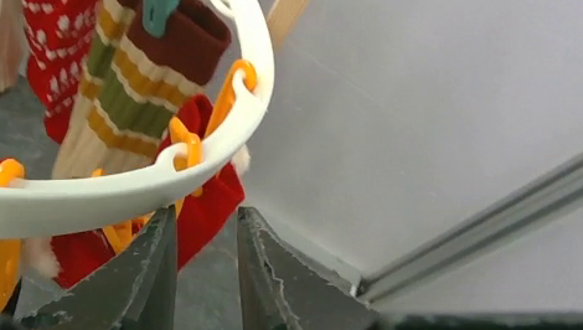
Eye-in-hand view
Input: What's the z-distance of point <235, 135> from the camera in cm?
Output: The image puts point <235, 135> at a depth of 16.0 centimeters.
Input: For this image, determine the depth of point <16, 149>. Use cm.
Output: From the lens, point <16, 149> is about 57.7 centimeters away.
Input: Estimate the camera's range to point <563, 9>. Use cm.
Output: Looking through the camera, point <563, 9> is about 43.1 centimeters away.
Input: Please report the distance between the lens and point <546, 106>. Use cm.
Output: The range from the camera to point <546, 106> is 49.0 centimeters.
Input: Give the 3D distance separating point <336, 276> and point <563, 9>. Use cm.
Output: The direct distance between point <336, 276> and point <563, 9> works out to 41.1 centimeters.
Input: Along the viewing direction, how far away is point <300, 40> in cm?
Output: The depth at point <300, 40> is 51.5 centimeters.
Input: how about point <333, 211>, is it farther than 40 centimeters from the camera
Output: Yes.
